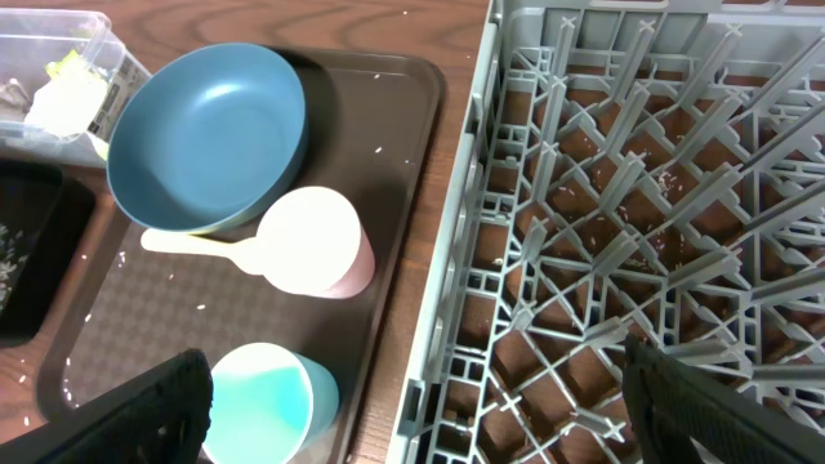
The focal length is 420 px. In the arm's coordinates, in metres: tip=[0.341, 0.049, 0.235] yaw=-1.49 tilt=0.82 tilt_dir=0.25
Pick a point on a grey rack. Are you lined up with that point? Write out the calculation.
Grey rack: at (634, 214)
Going straight down, the gripper lands at: (467, 391)
Gap right in the picture ≈ 0.138 m
Gap up in the picture ≈ 0.132 m
Picture right, in the arm's axes = (cos(yaw), sin(yaw)) = (cos(-1.49), sin(-1.49)) = (0.081, -0.997)
Picture up, in the arm's axes = (-sin(yaw), cos(yaw)) = (0.997, 0.081)
Move = gap right × picture right + gap up × picture up = 0.138 × (0.081, -0.997) + 0.132 × (0.997, 0.081) = (0.143, -0.127) m
New position = tip + move = (0.341, 0.049) + (0.143, -0.127) = (0.484, -0.078) m
Distance to move = √(0.143² + (-0.127)²) = 0.191 m
Lined up (within 0.02 m)? 0.191 ≥ 0.02, so no
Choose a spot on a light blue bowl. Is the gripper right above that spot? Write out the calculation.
Light blue bowl: at (208, 146)
Going straight down, the gripper lands at: (467, 391)
Gap right in the picture ≈ -0.259 m
Gap up in the picture ≈ 0.238 m
Picture right, in the arm's axes = (cos(yaw), sin(yaw)) = (cos(-1.49), sin(-1.49)) = (0.081, -0.997)
Picture up, in the arm's axes = (-sin(yaw), cos(yaw)) = (0.997, 0.081)
Move = gap right × picture right + gap up × picture up = -0.259 × (0.081, -0.997) + 0.238 × (0.997, 0.081) = (0.216, 0.278) m
New position = tip + move = (0.341, 0.049) + (0.216, 0.278) = (0.557, 0.327) m
Distance to move = √(0.216² + 0.278²) = 0.352 m
Lined up (within 0.02 m)? 0.352 ≥ 0.02, so no
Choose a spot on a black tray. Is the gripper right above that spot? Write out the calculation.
Black tray: at (374, 92)
Going straight down, the gripper lands at: (467, 391)
Gap right in the picture ≈ -0.081 m
Gap up in the picture ≈ 0.283 m
Picture right, in the arm's axes = (cos(yaw), sin(yaw)) = (cos(-1.49), sin(-1.49)) = (0.081, -0.997)
Picture up, in the arm's axes = (-sin(yaw), cos(yaw)) = (0.997, 0.081)
Move = gap right × picture right + gap up × picture up = -0.081 × (0.081, -0.997) + 0.283 × (0.997, 0.081) = (0.276, 0.104) m
New position = tip + move = (0.341, 0.049) + (0.276, 0.104) = (0.617, 0.153) m
Distance to move = √(0.276² + 0.104²) = 0.295 m
Lined up (within 0.02 m)? 0.295 ≥ 0.02, so no
